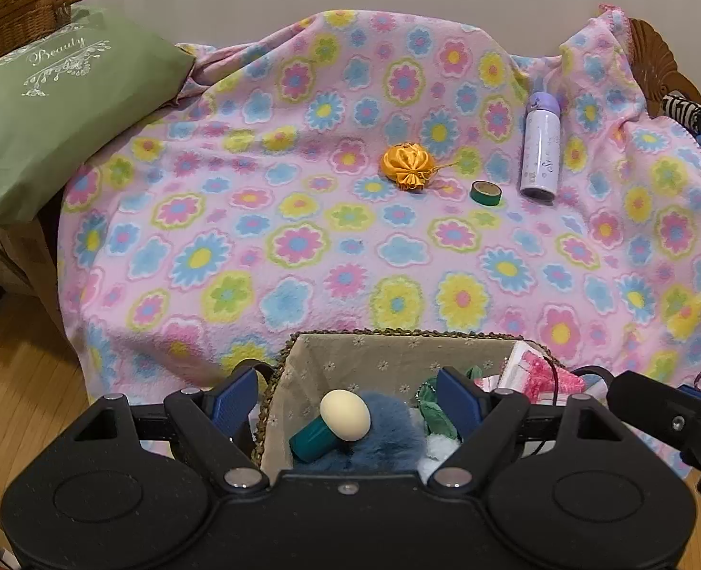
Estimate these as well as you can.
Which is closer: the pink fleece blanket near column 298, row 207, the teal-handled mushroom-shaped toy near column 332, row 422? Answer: the teal-handled mushroom-shaped toy
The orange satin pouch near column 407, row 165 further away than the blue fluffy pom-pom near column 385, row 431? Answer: yes
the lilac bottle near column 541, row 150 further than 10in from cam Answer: yes
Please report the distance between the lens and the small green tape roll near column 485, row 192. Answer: about 19.1in
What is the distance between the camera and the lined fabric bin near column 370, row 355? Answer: about 11.7in
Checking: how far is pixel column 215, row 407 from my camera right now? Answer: about 4.1in
